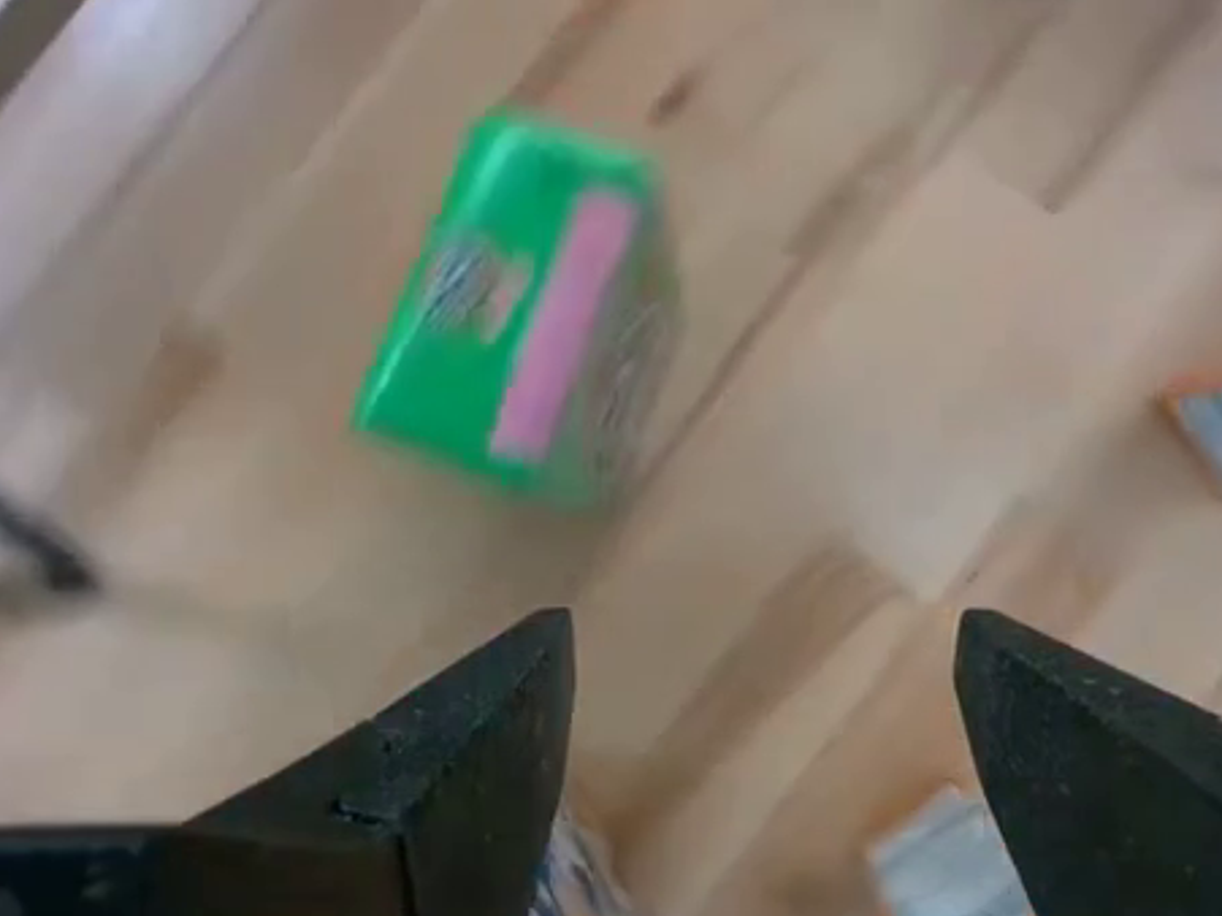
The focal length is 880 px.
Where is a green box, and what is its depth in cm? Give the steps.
Position in the image: (521, 364)
Opposite edges: (480, 475), (611, 148)
Apparent size = sqrt((611 - 480)^2 + (475 - 148)^2) = 352 px
Actual size: about 7.0 cm
Depth = focal length * actual size / apparent size = 880 * 7.0 / 352 = 17.5 cm
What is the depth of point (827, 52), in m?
0.299
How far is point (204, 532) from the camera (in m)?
0.300
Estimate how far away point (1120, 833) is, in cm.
7.3
